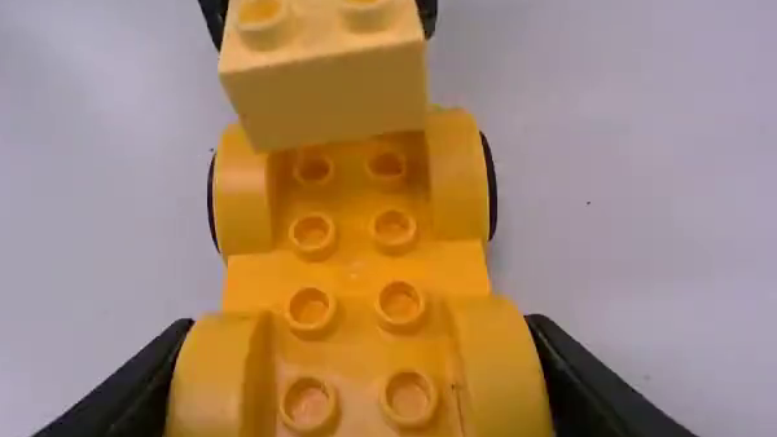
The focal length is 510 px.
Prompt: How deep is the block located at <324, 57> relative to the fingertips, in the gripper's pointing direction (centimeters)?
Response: 0.6 cm

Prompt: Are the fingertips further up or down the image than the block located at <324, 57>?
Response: down

